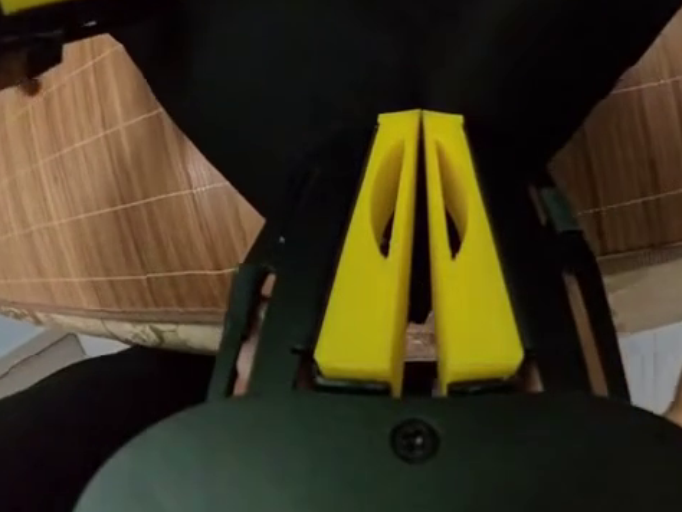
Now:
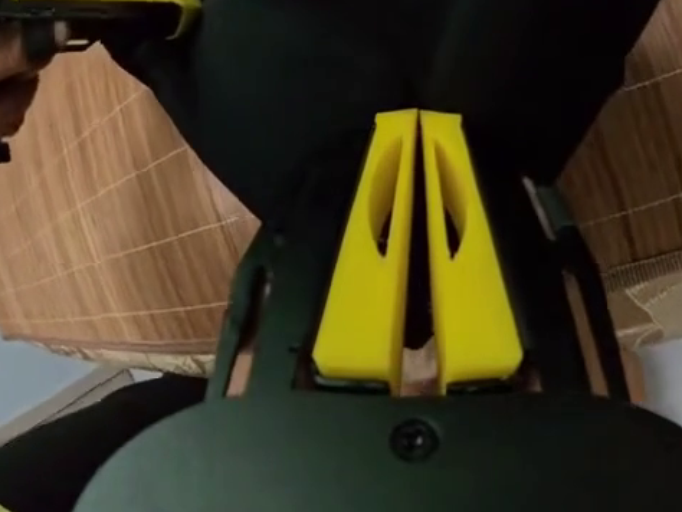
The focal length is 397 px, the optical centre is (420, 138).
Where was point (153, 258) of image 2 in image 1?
[117, 221]
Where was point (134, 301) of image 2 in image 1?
[94, 265]
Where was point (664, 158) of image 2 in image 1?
[639, 162]
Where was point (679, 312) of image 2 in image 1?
[640, 307]
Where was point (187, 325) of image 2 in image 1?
[148, 293]
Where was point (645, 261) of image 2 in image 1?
[613, 255]
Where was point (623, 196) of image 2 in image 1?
[598, 193]
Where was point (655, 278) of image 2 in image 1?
[621, 272]
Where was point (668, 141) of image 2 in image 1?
[645, 146]
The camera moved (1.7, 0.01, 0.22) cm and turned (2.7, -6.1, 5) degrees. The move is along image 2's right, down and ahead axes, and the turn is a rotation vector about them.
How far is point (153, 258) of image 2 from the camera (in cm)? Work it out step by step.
In image 1: (117, 221)
Lens distortion: too large to triangulate
Estimated depth ~ 30.6 cm
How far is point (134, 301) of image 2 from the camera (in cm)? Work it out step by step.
In image 1: (94, 265)
Lens distortion: too large to triangulate
Estimated depth ~ 32.8 cm
